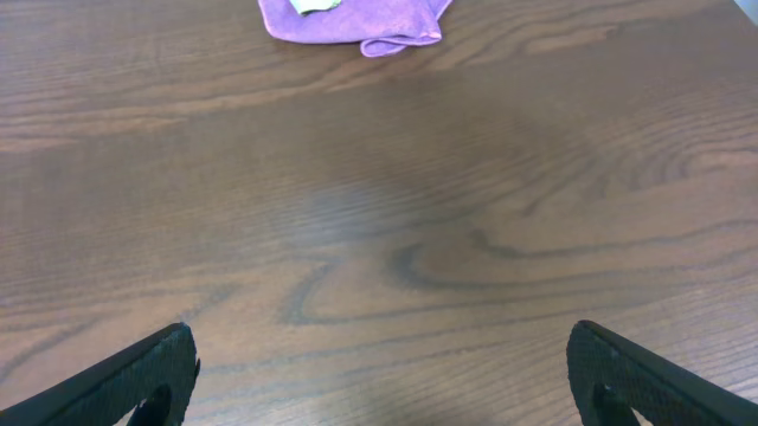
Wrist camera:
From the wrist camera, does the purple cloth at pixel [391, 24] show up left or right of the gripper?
right
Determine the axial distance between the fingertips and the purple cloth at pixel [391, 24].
roughly 0.354 metres
